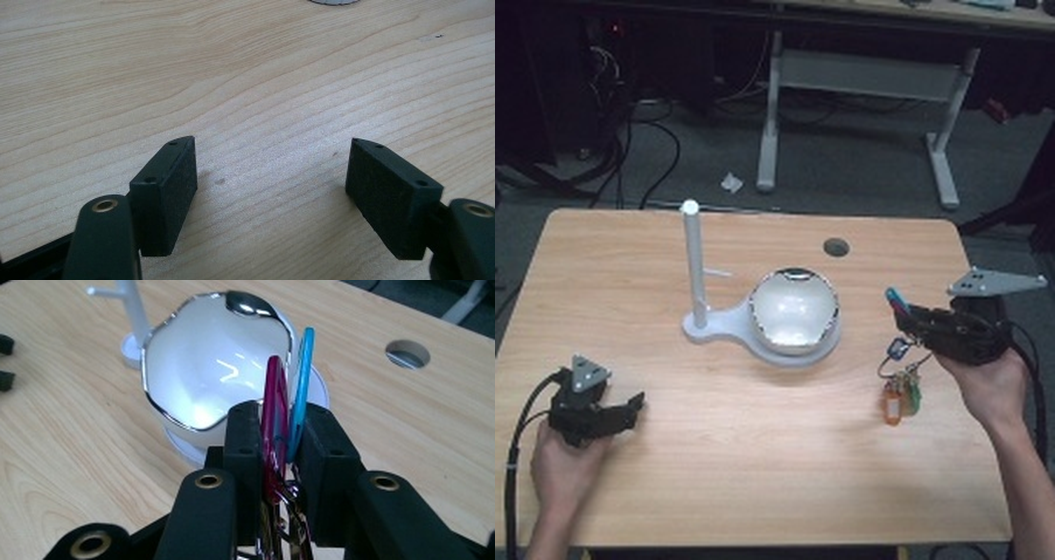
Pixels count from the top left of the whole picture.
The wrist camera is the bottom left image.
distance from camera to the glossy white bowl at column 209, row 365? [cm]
about 33 cm
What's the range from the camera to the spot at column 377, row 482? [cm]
about 7 cm
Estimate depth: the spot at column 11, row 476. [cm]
about 31 cm
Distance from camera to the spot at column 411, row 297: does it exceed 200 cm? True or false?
false
